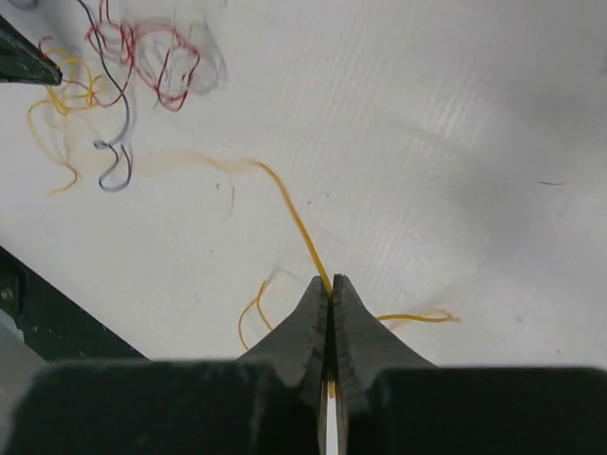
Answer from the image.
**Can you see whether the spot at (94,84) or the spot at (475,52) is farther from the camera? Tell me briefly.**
Farther: the spot at (94,84)

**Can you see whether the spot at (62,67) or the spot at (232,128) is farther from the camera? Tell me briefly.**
Farther: the spot at (62,67)

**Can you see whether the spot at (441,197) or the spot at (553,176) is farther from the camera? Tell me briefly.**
Farther: the spot at (441,197)

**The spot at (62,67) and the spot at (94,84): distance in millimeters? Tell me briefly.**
44mm or so.

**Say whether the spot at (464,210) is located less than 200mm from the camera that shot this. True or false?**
False

